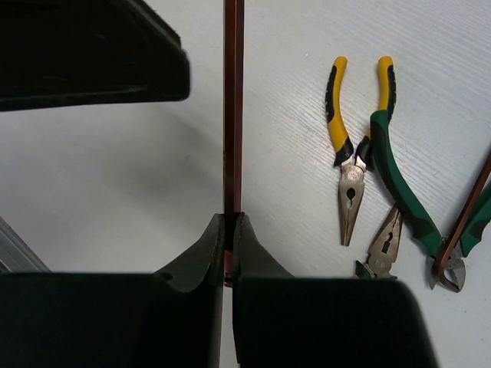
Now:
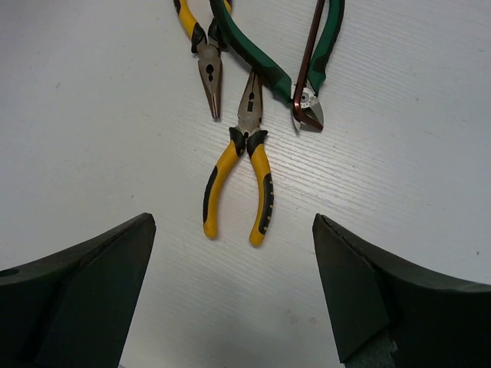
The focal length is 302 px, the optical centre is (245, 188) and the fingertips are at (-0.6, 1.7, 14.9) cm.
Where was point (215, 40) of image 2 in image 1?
[363, 162]
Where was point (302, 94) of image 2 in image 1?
[448, 254]
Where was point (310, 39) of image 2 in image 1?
[472, 200]
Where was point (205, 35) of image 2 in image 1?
[354, 154]
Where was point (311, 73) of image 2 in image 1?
[465, 236]
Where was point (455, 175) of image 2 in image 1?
out of view
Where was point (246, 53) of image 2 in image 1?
[398, 195]
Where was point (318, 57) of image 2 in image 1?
[479, 220]
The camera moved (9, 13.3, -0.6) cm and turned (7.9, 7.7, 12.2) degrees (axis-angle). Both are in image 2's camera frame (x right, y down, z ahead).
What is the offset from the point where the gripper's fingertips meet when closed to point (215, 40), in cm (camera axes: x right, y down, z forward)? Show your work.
In image 1: (363, 162)
Lens distortion: small
With the camera's turn undone = (363, 162) rotated by (-7.9, -7.7, -12.2) degrees = (315, 185)
Parallax in y = 185 - 40 = 145 px
Pixels from centre = 185 - 188 = -3 px
Depth = (focal length × move down - pixels from centre × move ahead) / parallax = (302 × 13.3 - (-3) × (-0.6)) / 145 = (4016.6 - 1.8) / 145 = 4014.8 / 145 = 27.7 cm
Right of the camera ≈ -2.8 cm
Down from the camera ≈ -13.8 cm
Offset = (right, down, depth) - fingertips = (-2.8, -13.8, 27.7) - (-0.6, 1.7, 14.9) = (-2.2, -15.5, 12.8) cm
Between the fingers? no
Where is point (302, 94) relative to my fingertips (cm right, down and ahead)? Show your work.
In image 1: (448, 254)
Lens distortion: small
With the camera's turn undone = (448, 254) rotated by (-7.9, -7.7, -12.2) degrees = (411, 253)
Parallax in y = 253 - 94 = 159 px
Pixels from centre = 253 - 188 = 65 px
Depth = (focal length × move down - pixels from centre × move ahead) / parallax = (302 × 13.3 - 65 × (-0.6)) / 159 = (4016.6 - (-39)) / 159 = 4055.6 / 159 = 25.5 cm
Right of the camera = (x - centre x) × depth / focal length = (302 - 245) × 25.5 / 302 = 4.8 cm
Down from the camera = (y - centre y) × depth / focal length = (94 - 188) × 25.5 / 302 = -7.9 cm
Offset = (right, down, depth) - fingertips = (4.8, -7.9, 25.5) - (-0.6, 1.7, 14.9) = (5.4, -9.6, 10.6) cm
Between the fingers? no
